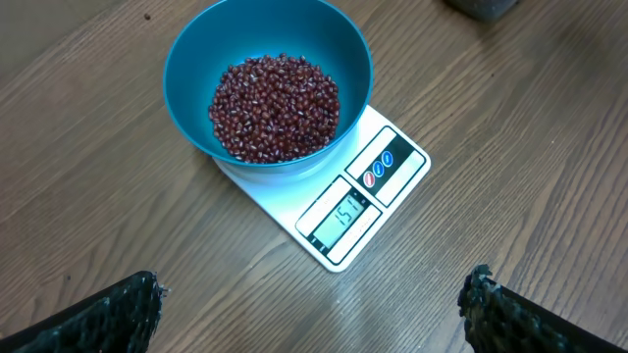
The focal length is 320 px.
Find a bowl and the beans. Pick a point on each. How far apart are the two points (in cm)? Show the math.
Bowl: at (186, 68), depth ≈ 27.2 cm
Beans: at (275, 108), depth ≈ 29.6 cm
Difference in the image plane ≈ 7.9 cm
Depth difference = 29.6 - 27.2 = 2.4 cm
Straight-line distance = √(difference in the image plane² + depth difference²) = √(7.9² + 2.4²) = 8.3 cm
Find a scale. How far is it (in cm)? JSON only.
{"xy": [387, 161], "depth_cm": 31.7}
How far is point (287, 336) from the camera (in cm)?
28.3
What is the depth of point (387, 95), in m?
0.363
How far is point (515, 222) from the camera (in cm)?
31.7
